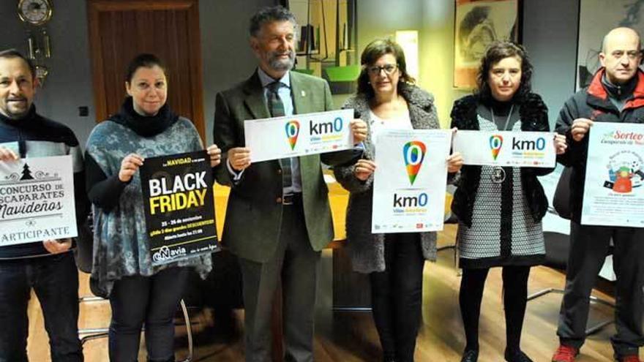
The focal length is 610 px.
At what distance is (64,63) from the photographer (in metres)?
5.99

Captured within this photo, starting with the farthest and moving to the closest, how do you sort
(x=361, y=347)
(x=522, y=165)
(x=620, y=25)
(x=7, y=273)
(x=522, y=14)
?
(x=522, y=14) → (x=620, y=25) → (x=361, y=347) → (x=522, y=165) → (x=7, y=273)

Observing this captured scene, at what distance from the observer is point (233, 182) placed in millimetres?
2156

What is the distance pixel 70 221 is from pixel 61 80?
445cm

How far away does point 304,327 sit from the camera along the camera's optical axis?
238cm

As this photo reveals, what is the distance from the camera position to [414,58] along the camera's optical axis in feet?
19.9

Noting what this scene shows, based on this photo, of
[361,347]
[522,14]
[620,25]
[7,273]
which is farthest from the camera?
[522,14]

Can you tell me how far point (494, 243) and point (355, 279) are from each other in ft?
3.81

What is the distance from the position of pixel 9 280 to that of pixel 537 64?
3.67 m

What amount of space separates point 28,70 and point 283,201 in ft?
3.13

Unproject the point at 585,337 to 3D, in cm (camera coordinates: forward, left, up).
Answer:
(282, -122, -72)

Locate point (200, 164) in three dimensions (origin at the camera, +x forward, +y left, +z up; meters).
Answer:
(2.10, 0.42, 0.06)

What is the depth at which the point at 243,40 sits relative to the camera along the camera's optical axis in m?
6.22

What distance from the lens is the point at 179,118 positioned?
7.04ft

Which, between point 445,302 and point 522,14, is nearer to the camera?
point 445,302

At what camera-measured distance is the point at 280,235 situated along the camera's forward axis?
2.21 metres

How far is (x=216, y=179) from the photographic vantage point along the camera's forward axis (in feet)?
7.21

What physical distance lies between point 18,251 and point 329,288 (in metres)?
2.00

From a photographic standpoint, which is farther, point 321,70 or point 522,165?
point 321,70

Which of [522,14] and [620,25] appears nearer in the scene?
[620,25]

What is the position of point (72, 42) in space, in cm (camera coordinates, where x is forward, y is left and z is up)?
(596, 245, 136)

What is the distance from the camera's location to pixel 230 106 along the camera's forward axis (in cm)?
215

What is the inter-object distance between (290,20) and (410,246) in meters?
1.00
